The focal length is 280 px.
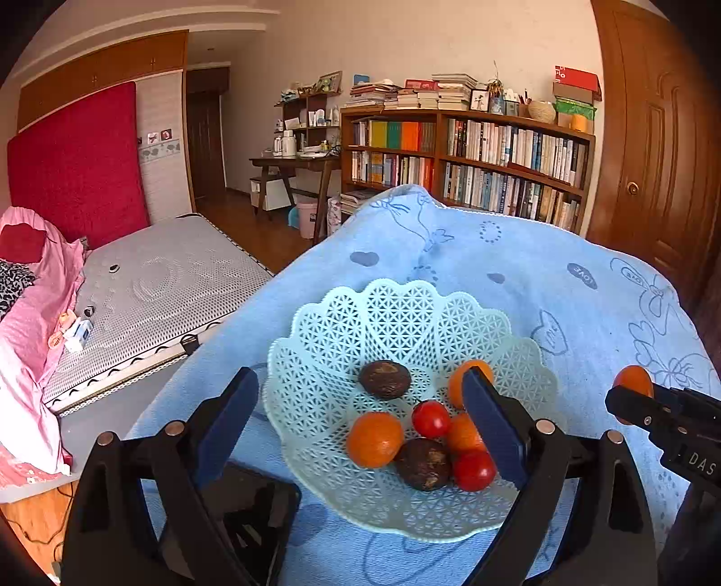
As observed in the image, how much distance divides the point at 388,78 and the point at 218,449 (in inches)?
84.93

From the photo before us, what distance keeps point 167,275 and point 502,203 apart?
1.683 meters

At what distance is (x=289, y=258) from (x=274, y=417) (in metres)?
2.038

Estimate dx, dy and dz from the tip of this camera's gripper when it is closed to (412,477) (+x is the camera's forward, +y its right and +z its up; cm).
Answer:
(0.9, 3.3, -7.5)

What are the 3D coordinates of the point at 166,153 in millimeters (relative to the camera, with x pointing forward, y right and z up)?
(2380, -2261, 1675)

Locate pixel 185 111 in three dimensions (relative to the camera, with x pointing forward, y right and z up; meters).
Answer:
(2.290, -2.069, 2.214)

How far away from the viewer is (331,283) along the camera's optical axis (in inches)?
10.79

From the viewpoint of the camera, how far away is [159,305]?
2.911 feet

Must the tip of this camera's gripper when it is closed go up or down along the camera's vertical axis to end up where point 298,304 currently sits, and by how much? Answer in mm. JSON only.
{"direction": "up", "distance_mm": 27}

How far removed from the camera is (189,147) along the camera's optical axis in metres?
3.886

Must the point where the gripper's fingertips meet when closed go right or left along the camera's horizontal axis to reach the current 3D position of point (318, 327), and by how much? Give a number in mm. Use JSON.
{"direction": "left", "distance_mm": 31}

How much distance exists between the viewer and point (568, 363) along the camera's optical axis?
0.239 m

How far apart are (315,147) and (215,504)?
91.04 inches

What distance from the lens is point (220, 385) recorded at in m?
0.173

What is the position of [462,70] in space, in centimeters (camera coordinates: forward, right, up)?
(110.3, 59.6, 128.3)

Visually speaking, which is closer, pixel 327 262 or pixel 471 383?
pixel 471 383

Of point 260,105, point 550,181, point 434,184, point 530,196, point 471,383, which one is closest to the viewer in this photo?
point 471,383

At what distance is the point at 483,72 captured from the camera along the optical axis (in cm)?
100.7

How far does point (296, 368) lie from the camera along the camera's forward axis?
189 millimetres

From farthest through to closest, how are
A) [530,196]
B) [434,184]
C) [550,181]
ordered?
[434,184]
[530,196]
[550,181]

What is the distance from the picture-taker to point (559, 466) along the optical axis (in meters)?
0.048

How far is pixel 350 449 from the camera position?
0.150 metres

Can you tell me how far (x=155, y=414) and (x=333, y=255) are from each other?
0.244m

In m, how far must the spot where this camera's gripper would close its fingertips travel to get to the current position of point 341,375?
0.095

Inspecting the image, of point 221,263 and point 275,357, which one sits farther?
point 221,263

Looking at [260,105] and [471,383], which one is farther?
[260,105]

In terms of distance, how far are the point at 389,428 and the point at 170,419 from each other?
0.483 ft
